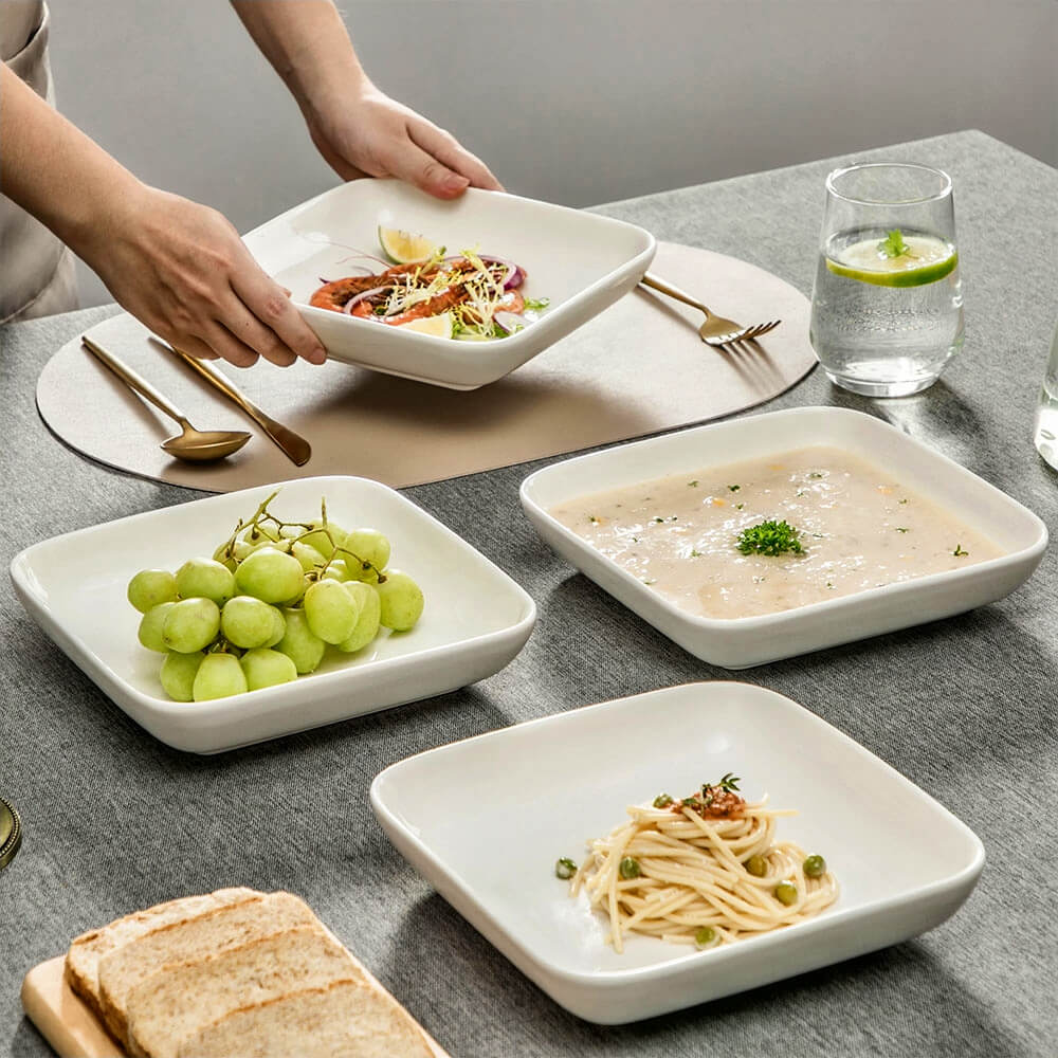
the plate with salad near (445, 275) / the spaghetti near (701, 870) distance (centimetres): 57.6
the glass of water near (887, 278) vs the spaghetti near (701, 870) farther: glass of water
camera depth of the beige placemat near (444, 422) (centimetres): 137.8
